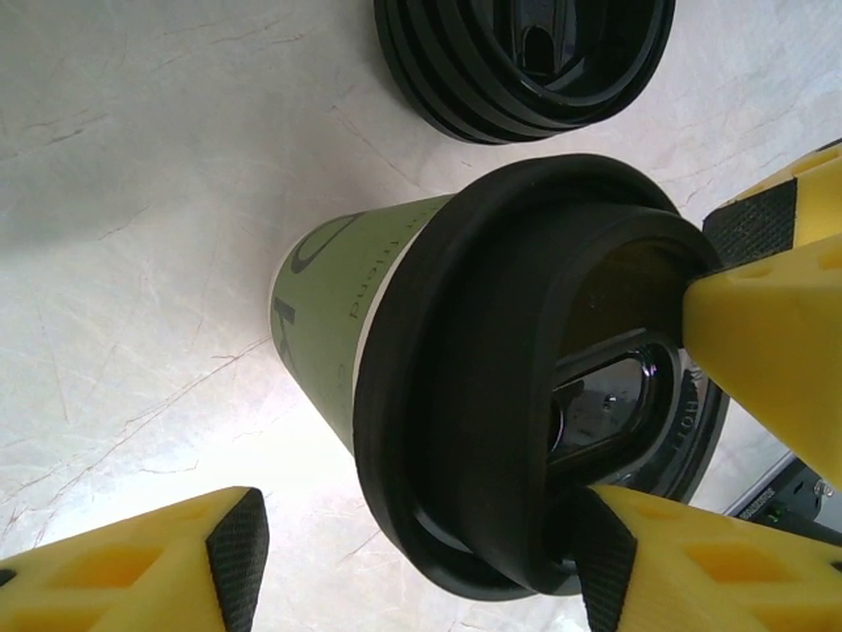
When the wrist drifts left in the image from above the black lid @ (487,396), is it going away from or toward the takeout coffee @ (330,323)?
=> toward
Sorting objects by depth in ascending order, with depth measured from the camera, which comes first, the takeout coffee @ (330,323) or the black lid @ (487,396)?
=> the black lid
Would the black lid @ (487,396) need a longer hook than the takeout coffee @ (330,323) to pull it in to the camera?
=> no
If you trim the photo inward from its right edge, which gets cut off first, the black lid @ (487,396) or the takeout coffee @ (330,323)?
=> the black lid
